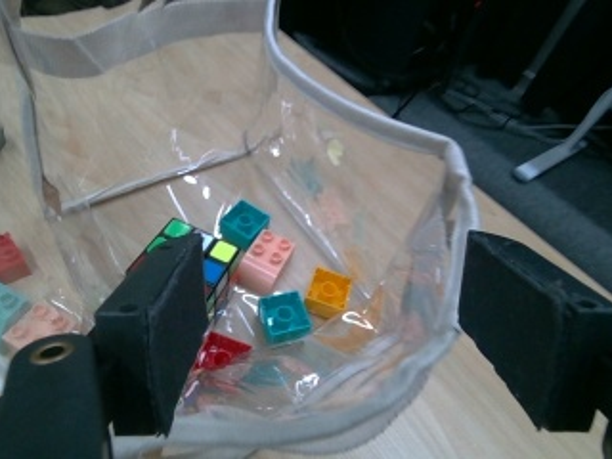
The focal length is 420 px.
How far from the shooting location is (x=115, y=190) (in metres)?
0.366

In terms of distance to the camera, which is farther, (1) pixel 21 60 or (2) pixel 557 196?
(2) pixel 557 196

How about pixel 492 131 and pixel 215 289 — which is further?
pixel 492 131

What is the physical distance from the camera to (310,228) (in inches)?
15.41

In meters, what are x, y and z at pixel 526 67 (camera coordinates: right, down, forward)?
(1.083, -0.794, 2.052)

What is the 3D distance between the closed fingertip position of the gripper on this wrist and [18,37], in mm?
203

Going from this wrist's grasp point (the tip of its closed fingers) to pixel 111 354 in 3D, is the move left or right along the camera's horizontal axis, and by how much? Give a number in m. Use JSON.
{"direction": "left", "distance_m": 0.037}

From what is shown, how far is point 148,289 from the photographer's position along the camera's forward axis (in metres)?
0.071

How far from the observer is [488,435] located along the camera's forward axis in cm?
30.5

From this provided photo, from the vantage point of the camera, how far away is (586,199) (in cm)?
165.4

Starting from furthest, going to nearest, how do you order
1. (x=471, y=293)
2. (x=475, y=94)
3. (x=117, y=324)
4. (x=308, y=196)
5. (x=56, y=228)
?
(x=475, y=94) → (x=308, y=196) → (x=56, y=228) → (x=471, y=293) → (x=117, y=324)

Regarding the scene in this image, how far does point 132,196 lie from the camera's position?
1.224 feet

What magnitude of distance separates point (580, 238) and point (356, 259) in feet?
4.802

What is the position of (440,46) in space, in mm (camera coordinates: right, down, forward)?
(600, -814, 1859)

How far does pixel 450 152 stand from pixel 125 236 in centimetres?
27.8

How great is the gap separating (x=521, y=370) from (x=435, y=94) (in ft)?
6.668

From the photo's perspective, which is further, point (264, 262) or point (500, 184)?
point (500, 184)

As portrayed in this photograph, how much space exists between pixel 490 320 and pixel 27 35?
0.241 meters

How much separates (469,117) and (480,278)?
1.980 m

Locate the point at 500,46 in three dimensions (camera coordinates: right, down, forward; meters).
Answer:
(0.945, -0.891, 2.035)

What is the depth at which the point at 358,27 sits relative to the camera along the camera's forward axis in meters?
1.690

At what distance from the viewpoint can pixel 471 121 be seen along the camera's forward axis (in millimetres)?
1853

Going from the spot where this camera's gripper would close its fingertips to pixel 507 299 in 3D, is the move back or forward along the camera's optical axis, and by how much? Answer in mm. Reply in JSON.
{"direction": "back", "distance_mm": 30}

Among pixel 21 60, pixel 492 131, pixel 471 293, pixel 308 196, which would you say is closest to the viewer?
pixel 471 293

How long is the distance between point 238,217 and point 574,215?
1.624 metres

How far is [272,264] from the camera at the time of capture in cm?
33.5

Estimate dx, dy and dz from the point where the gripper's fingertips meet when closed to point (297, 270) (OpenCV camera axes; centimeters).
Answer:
(-1.4, 2.9, 24.6)
